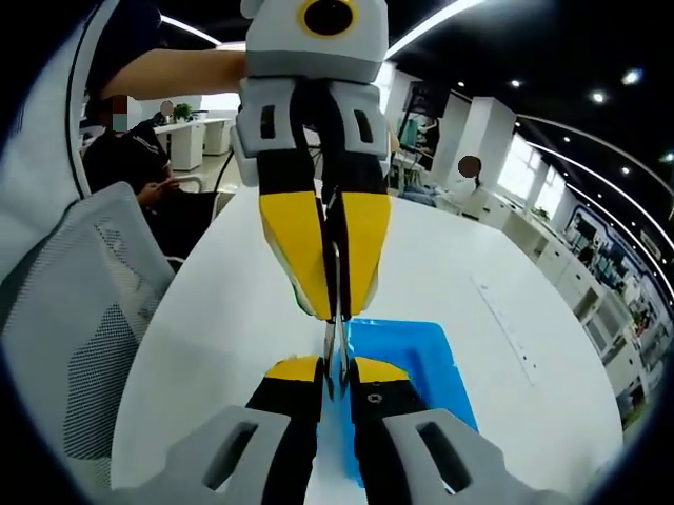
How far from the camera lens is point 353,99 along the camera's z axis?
0.337ft

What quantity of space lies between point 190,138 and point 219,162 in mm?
760

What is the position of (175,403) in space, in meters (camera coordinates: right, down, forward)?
(-0.159, 0.141, 0.135)

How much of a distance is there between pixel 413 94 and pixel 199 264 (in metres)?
2.073

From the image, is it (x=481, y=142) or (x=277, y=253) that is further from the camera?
(x=481, y=142)

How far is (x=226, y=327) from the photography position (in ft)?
0.753

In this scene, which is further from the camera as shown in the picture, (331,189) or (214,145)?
(214,145)

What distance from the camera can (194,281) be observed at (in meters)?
0.267

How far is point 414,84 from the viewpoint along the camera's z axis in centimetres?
143.9

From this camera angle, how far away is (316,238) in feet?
0.253

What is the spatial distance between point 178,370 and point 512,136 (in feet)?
17.457

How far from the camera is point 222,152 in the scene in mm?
3301

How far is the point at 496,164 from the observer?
126.62 inches

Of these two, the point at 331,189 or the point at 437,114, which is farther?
the point at 437,114

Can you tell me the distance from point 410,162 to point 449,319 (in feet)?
6.959

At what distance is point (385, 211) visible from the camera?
0.287 ft

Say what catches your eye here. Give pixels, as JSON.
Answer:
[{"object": "thin metal tweezers", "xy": [330, 341]}, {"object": "office chair", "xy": [63, 317]}]

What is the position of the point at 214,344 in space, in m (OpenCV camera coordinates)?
(-0.140, 0.097, 0.206)
